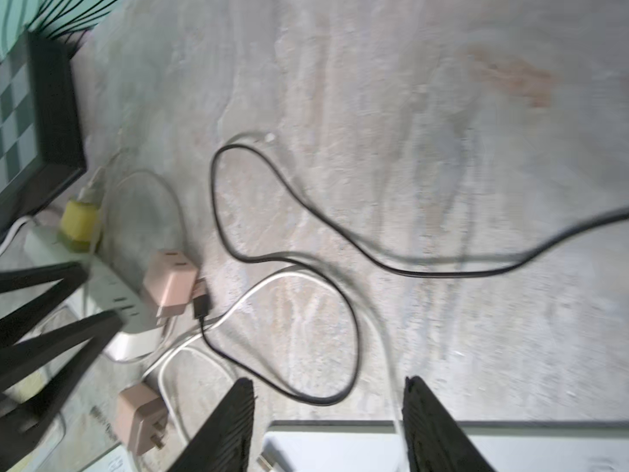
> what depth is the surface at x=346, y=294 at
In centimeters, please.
21 cm
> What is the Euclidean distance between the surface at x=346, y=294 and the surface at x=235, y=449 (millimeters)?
134 mm
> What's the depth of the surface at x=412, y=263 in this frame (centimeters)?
19 cm
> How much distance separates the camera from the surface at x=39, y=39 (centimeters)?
37 cm
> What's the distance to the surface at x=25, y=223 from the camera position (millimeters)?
445 mm
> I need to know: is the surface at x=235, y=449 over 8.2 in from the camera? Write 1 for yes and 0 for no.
0
